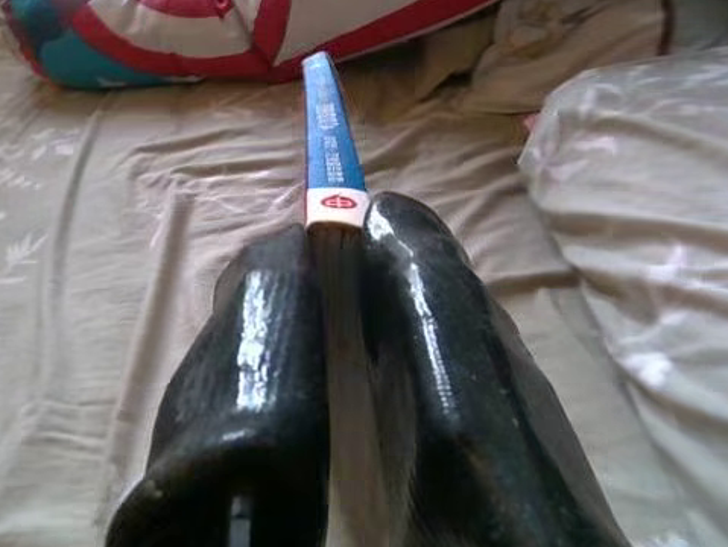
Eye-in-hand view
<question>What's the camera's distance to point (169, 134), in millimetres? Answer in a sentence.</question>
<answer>In camera coordinates, point (169, 134) has a depth of 846 millimeters.</answer>
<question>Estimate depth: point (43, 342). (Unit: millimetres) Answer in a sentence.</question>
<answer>The camera depth at point (43, 342) is 593 millimeters.</answer>
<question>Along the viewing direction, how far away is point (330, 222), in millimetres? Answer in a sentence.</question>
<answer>The distance from the camera to point (330, 222) is 91 millimeters.</answer>
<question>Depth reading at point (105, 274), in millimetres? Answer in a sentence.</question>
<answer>Looking through the camera, point (105, 274) is about 658 millimeters away.</answer>
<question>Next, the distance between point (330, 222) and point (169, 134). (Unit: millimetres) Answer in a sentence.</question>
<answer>The vector from point (330, 222) to point (169, 134) has a length of 828 millimeters.</answer>
